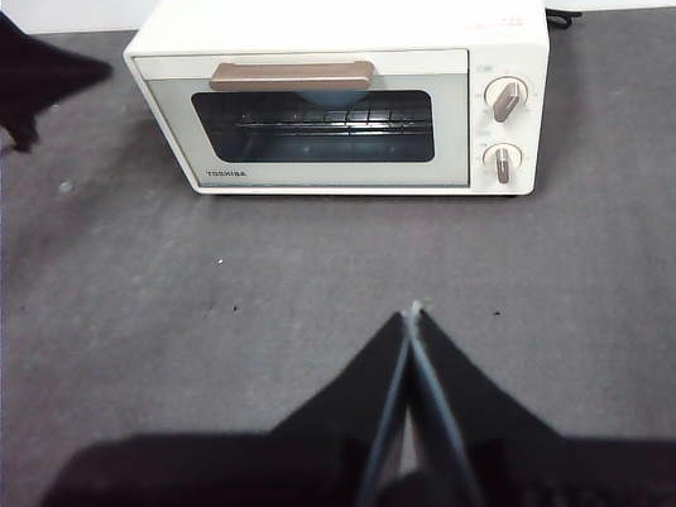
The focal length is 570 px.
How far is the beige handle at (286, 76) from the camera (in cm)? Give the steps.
Real size ≈ 13.3 cm
Endpoints: (211, 77), (371, 75)
Apparent size = √((371 − 211)² + (77 − 75)²) = 160 px
Distance from the camera = focal length × real size ÷ apparent size = 570 × 13.3 ÷ 160 = 47.4 cm
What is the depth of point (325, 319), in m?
0.529
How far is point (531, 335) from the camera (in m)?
0.508
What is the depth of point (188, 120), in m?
0.538
